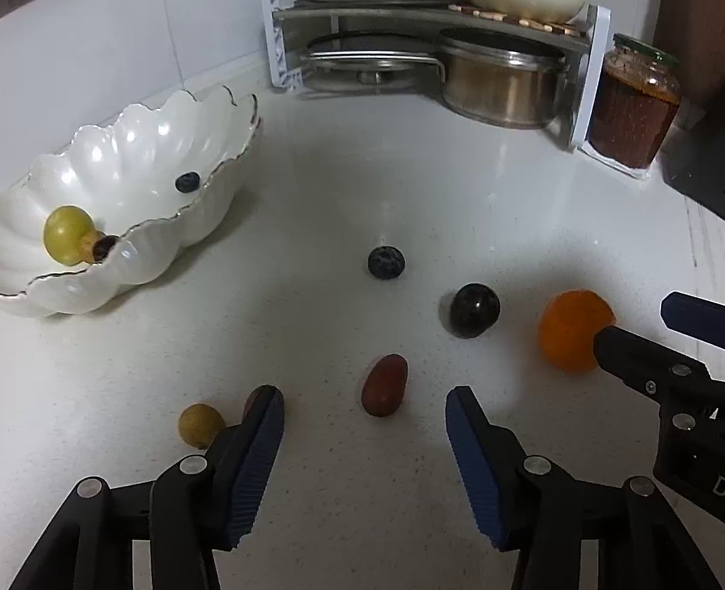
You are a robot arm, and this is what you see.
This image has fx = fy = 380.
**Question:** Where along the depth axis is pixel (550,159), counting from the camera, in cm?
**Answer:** 33.5 cm

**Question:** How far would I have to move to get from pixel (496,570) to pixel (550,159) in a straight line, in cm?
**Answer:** 36.2 cm

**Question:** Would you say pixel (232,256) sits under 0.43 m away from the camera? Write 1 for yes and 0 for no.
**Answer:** 1

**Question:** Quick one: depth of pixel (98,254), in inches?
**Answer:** 8.7 in

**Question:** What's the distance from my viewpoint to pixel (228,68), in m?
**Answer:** 0.429 m

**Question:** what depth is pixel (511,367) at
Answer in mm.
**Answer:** 187 mm

